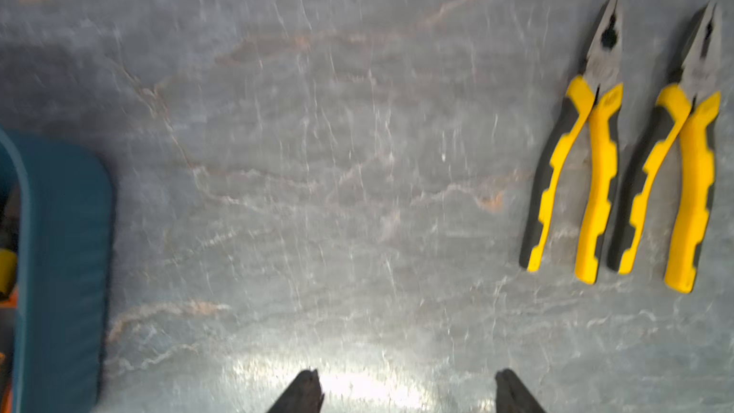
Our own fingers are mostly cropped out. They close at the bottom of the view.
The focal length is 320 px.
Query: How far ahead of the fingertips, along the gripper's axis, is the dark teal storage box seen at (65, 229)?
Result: Approximately 12.2 cm
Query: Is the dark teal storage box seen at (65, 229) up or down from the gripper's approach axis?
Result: Down
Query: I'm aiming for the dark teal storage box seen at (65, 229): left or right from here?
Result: Left
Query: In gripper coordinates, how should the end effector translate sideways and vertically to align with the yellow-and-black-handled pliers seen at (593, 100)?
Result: 12.4 cm to the right and 5.3 cm up
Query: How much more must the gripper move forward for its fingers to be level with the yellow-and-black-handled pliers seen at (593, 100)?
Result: Approximately 15.8 cm
